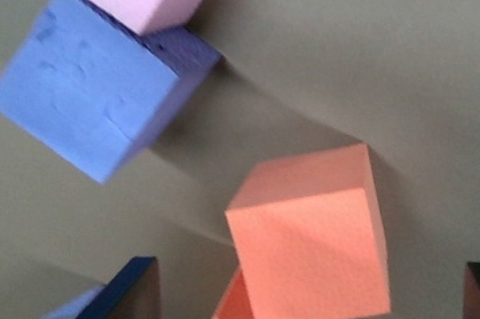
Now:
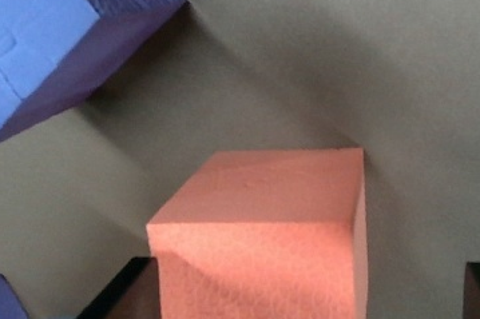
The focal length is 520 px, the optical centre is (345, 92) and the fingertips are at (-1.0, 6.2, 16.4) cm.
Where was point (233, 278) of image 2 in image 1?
[289, 241]
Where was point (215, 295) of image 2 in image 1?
[278, 255]
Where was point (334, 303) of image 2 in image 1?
[361, 248]
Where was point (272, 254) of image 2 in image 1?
[314, 219]
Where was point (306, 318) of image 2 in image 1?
[343, 261]
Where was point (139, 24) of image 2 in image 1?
[198, 77]
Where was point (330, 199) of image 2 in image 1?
[347, 178]
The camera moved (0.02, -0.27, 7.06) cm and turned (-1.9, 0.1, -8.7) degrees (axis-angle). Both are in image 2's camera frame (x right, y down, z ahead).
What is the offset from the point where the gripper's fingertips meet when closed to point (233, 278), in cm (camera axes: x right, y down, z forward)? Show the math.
Match in image 1: (289, 241)
Lens distortion: small
With the camera's turn undone = (289, 241) rotated by (1.9, -0.1, 8.7) degrees = (268, 212)
Shift in y = 212 - 278 = -66 px
Pixels from centre = 212 - 92 = 120 px
Depth = (focal length × move down - pixels from centre × move ahead) / shift = (520 × (-0.27) - 120 × 7.06) / (-66) = (-140.4 - 847.2) / (-66) = -987.6 / (-66) = 15.0 cm
Right of the camera = (x - centre x) × depth / focal length = (233 - 345) × 15.0 / 520 = -3.2 cm
Down from the camera = (y - centre y) × depth / focal length = (278 - 92) × 15.0 / 520 = 5.4 cm
From the fingertips = (right, down, depth) - fingertips = (-3.2, 5.4, 15.0) - (-1.0, 6.2, 16.4) = (-2.2, -0.8, -1.4) cm
Between the fingers? maybe
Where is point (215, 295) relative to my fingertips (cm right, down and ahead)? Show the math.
Match in image 1: (278, 255)
Lens distortion: small
With the camera's turn undone = (278, 255) rotated by (1.9, -0.1, 8.7) degrees = (255, 224)
Shift in y = 224 - 295 = -71 px
Pixels from centre = 224 - 92 = 132 px
Depth = (focal length × move down - pixels from centre × move ahead) / shift = (520 × (-0.27) - 132 × 7.06) / (-71) = (-140.4 - 931.92) / (-71) = -1072.32 / (-71) = 15.1 cm
Right of the camera = (x - centre x) × depth / focal length = (215 - 345) × 15.1 / 520 = -3.8 cm
Down from the camera = (y - centre y) × depth / focal length = (295 - 92) × 15.1 / 520 = 5.9 cm
From the fingertips = (right, down, depth) - fingertips = (-3.8, 5.9, 15.1) - (-1.0, 6.2, 16.4) = (-2.8, -0.3, -1.3) cm
Between the fingers? maybe
